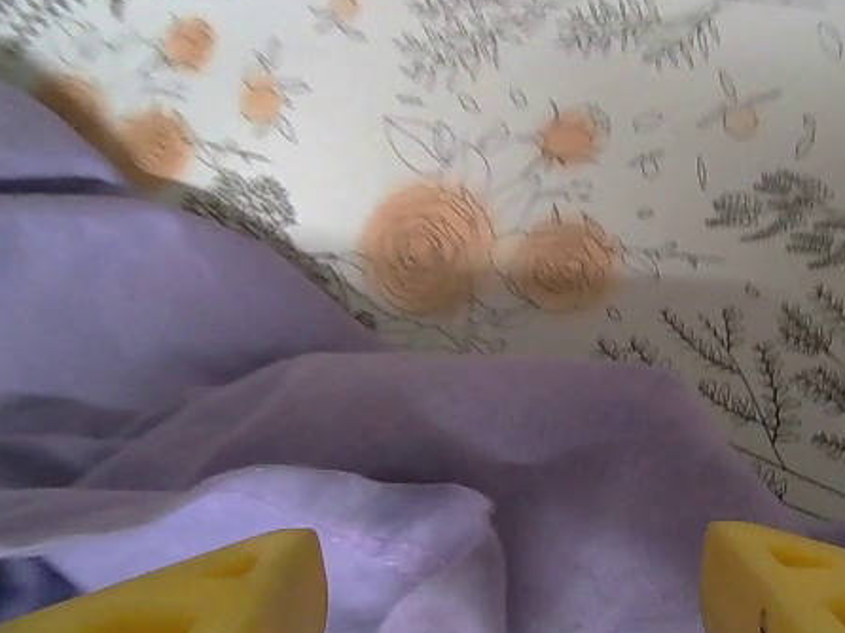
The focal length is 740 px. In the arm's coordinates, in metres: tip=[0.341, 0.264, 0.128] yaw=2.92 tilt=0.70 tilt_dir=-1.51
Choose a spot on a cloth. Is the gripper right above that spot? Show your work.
Cloth: at (129, 393)
Where the gripper would land: (571, 523)
Offset right in the image ≈ -0.141 m
Offset up in the image ≈ 0.033 m
Image right, in the arm's axes = (cos(yaw), sin(yaw)) = (cos(2.92), sin(2.92)) = (-0.976, 0.220)
Image up, in the arm's axes = (-sin(yaw), cos(yaw)) = (-0.220, -0.976)
Move = offset right × image right + offset up × image up = -0.141 × (-0.976, 0.220) + 0.033 × (-0.220, -0.976) = (0.130, -0.063) m
New position = tip + move = (0.341, 0.264) + (0.130, -0.063) = (0.471, 0.201) m
Distance to move = √(0.130² + (-0.063)²) = 0.144 m
Lined up (within 0.02 m)? 0.144 ≥ 0.02, so no
